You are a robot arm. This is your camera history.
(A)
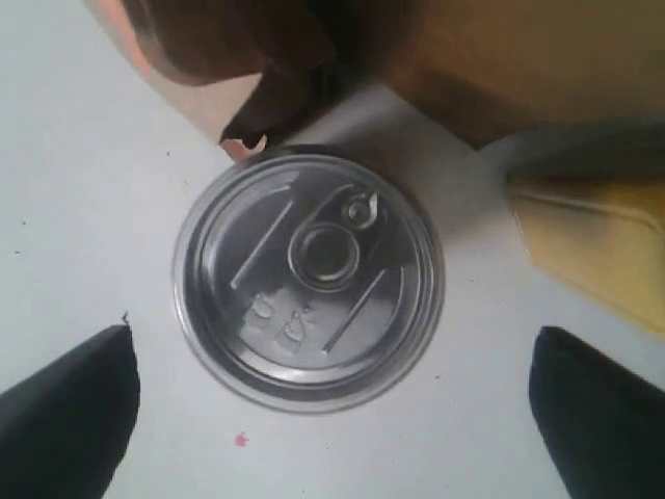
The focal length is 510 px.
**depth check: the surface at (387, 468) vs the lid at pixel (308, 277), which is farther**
surface at (387, 468)

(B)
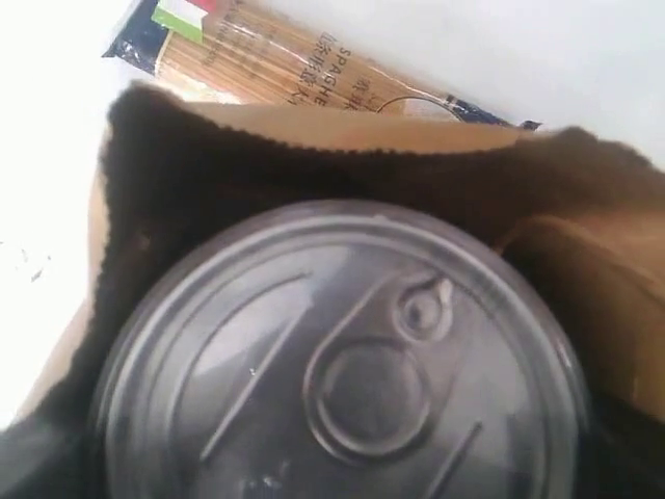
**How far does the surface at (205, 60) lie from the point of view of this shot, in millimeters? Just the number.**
341

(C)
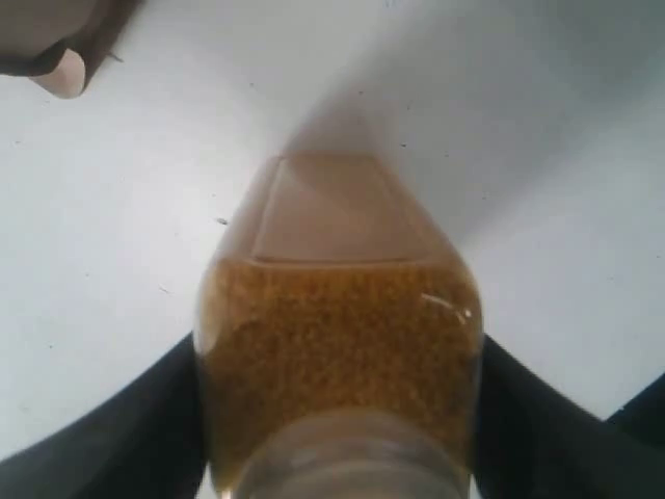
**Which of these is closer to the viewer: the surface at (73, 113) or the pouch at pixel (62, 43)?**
pouch at pixel (62, 43)

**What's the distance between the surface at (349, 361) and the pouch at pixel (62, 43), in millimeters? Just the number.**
142

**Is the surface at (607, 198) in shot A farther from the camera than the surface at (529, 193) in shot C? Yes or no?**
no

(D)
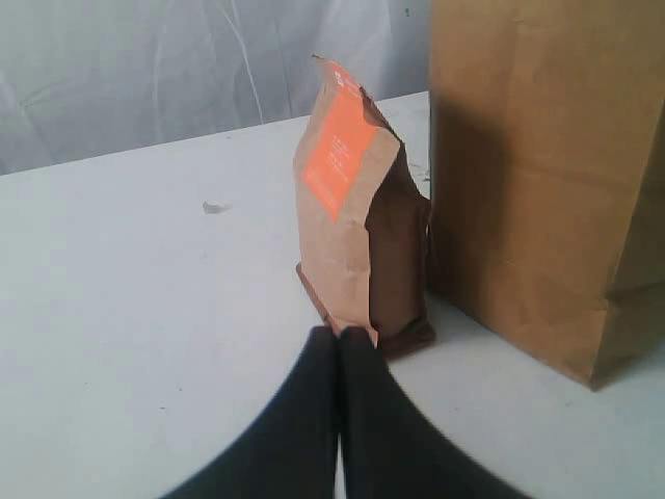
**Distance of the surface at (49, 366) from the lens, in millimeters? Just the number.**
370

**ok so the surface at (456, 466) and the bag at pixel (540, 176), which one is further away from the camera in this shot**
bag at pixel (540, 176)

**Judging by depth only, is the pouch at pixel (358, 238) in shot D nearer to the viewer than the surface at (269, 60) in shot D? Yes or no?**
yes

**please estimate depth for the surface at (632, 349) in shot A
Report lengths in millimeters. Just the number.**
259

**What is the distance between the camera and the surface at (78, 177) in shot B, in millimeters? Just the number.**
355

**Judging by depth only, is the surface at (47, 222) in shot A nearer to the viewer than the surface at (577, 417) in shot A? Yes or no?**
no

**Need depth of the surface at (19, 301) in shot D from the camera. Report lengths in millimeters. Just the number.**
442

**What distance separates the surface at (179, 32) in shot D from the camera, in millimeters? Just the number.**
723

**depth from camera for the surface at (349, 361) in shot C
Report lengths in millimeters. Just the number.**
89

